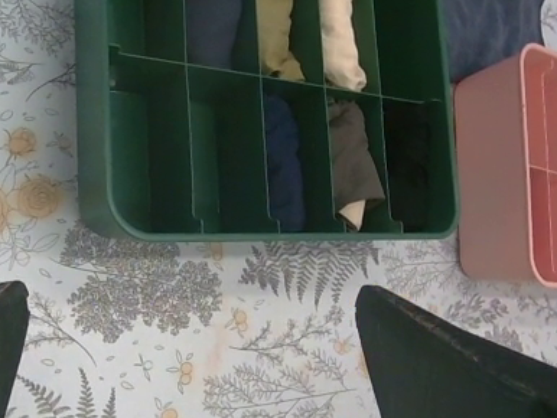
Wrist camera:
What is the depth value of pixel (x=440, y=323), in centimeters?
12 cm

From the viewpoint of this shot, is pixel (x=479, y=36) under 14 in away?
Nope

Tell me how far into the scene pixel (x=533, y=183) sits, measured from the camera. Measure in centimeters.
63 cm

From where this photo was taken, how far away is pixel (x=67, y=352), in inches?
14 in

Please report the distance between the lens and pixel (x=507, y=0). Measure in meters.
0.69 m

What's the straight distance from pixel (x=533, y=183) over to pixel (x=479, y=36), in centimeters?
17 cm

